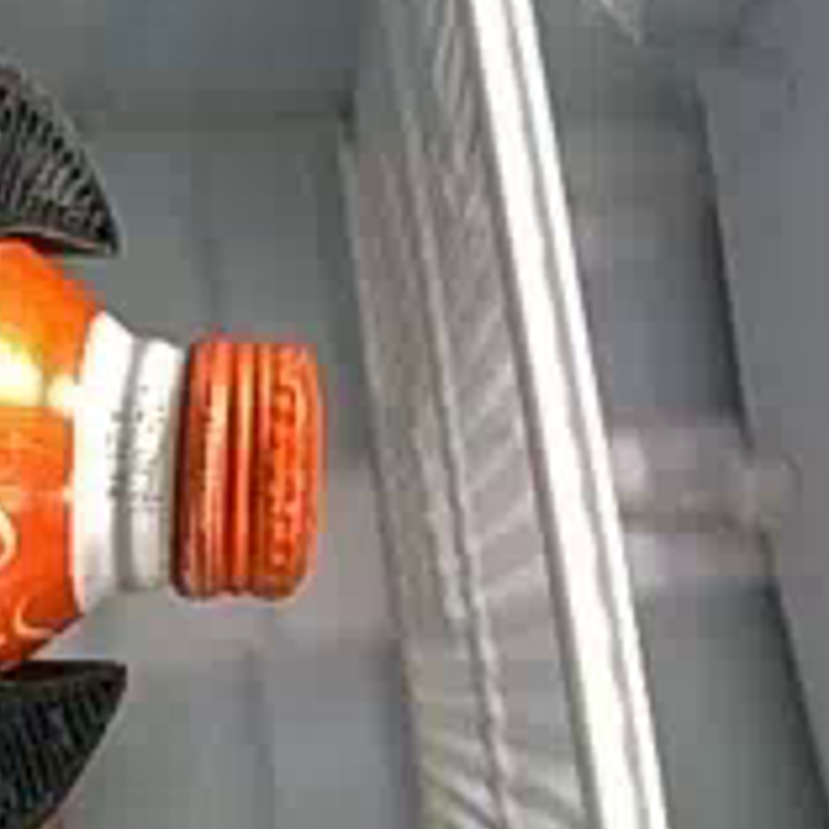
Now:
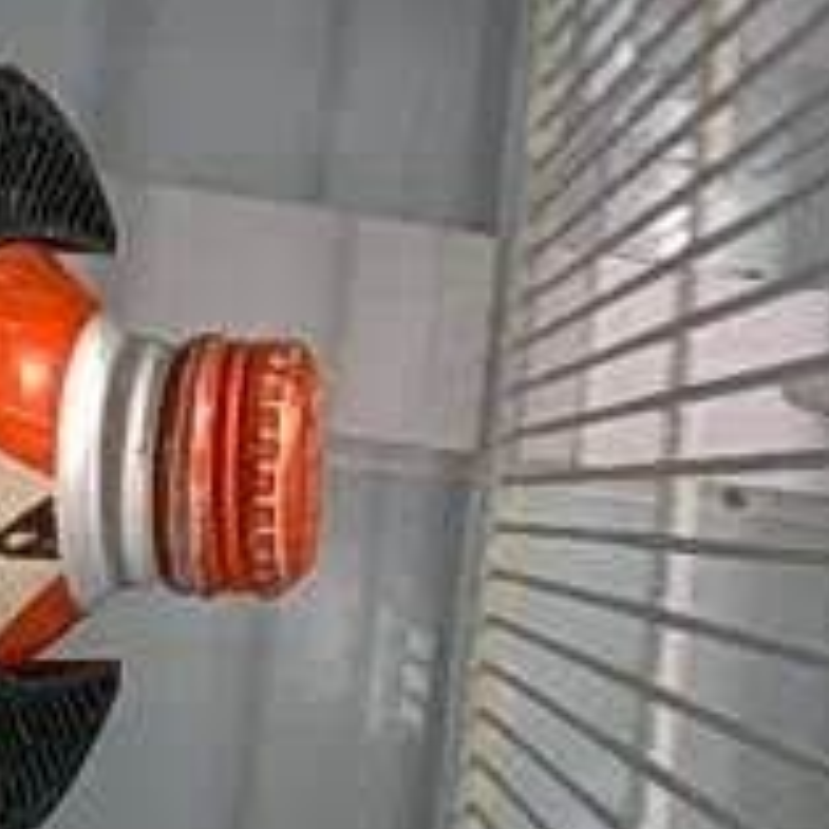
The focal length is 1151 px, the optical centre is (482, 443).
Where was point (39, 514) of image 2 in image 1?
moved
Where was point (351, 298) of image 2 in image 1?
hidden
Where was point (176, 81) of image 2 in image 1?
hidden
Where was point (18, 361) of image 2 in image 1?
moved
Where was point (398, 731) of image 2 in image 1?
out of view
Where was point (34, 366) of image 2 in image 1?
moved
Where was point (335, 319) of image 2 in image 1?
hidden
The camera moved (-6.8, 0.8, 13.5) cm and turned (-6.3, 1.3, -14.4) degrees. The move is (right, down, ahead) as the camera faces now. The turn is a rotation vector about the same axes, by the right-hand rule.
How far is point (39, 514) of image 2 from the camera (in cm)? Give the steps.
Same point in image 1: it moved, so can't triangulate
Depth ≈ 15.1 cm
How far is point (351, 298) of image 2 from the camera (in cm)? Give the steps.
Same point in image 1: hidden, so can't triangulate
Depth ≈ 43.1 cm
